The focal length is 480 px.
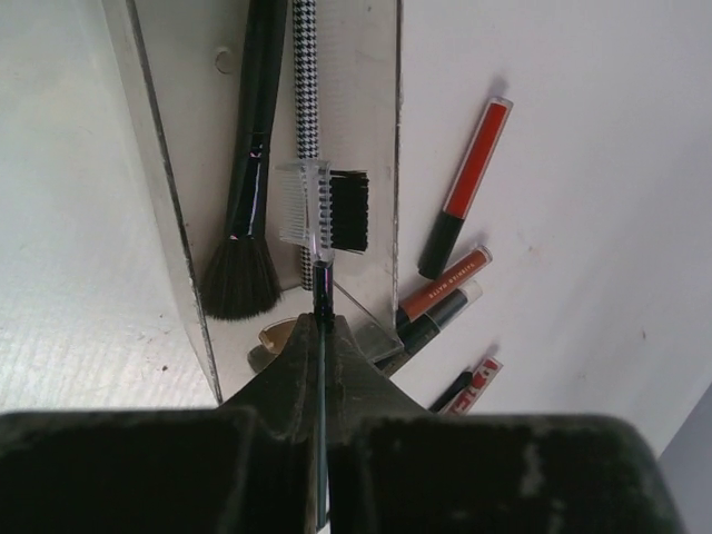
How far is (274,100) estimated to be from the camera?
0.611 feet

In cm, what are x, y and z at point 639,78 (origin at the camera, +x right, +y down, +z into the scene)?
(18.2, -12.2, 31.8)

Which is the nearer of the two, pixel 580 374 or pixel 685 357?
pixel 580 374

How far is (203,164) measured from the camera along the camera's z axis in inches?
7.58

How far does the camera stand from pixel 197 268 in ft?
0.687

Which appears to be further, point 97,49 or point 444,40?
point 444,40

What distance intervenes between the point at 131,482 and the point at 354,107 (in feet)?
0.692

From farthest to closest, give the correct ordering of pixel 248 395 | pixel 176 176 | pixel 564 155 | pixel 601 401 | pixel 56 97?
pixel 601 401
pixel 564 155
pixel 176 176
pixel 56 97
pixel 248 395

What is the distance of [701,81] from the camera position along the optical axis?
0.355m

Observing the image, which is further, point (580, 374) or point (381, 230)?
point (580, 374)

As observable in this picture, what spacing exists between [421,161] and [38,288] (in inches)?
7.33

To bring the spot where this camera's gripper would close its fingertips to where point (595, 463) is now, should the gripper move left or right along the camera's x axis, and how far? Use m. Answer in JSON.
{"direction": "right", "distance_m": 0.026}

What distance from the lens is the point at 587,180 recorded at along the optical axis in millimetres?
333

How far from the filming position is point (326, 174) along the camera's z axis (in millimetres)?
122

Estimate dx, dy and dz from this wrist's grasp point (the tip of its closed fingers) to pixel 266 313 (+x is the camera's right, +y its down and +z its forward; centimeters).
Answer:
(-3.2, 0.4, 7.6)

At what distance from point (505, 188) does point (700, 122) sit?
199mm

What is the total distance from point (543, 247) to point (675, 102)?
14.1 cm

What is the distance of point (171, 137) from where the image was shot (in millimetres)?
183

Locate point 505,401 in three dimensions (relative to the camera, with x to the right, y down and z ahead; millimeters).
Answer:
(122, 110, 398)

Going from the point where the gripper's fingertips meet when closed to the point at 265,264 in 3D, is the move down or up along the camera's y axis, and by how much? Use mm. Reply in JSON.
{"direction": "up", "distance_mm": 20}

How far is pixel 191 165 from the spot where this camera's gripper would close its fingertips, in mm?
92

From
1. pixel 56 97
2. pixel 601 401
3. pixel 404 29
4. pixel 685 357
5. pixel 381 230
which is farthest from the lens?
pixel 685 357

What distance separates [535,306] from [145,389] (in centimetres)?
27.6

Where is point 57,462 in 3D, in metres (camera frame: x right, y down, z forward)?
(-0.020, 0.013, 0.031)

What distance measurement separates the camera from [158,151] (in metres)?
0.184

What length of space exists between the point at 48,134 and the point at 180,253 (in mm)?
67

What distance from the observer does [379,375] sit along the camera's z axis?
96 mm
